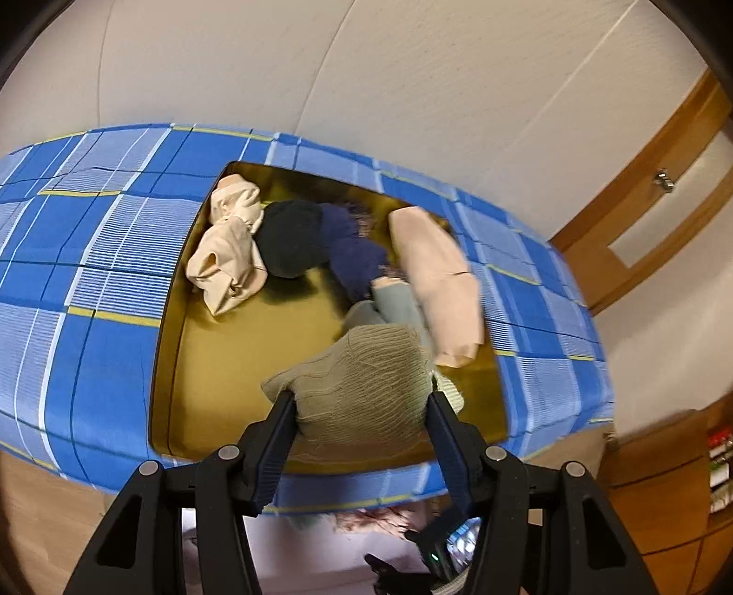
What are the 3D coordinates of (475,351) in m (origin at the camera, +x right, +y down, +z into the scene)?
(0.114, 0.056, 0.282)

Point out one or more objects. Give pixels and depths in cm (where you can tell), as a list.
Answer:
- wooden door [646,205]
- navy cloth [352,250]: 29.3 cm
- pink folded cloth [438,279]: 29.2 cm
- blue plaid cover [88,228]
- gold tray [218,368]: 21.4 cm
- wooden cabinet [670,499]

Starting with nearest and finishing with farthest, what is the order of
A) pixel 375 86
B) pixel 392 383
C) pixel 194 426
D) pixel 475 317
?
pixel 392 383, pixel 194 426, pixel 475 317, pixel 375 86

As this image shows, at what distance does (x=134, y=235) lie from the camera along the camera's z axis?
0.779 feet

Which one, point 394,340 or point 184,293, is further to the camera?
point 184,293

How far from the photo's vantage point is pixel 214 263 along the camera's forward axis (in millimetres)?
215

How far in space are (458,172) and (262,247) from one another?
477mm

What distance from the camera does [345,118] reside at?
44.1cm

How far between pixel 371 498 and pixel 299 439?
0.163m

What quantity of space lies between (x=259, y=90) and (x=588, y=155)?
28.54 inches

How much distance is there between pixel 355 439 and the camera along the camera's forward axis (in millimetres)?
107

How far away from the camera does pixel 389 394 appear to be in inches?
4.23

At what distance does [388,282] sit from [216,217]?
0.182 m

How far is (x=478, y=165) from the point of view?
0.541 metres

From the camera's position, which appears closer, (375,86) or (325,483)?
(325,483)

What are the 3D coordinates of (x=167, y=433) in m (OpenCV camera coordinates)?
(-0.152, 0.101, 0.162)

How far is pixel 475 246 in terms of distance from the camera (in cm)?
48.4

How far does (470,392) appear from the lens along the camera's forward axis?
0.883ft
